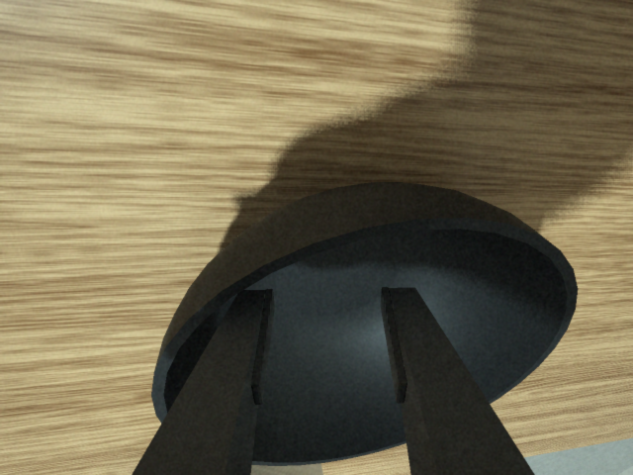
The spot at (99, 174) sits 11.4 cm from the camera.
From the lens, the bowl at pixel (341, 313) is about 17.2 cm away.
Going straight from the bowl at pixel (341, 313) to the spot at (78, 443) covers 15.2 cm.
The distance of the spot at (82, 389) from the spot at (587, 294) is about 24.2 cm.
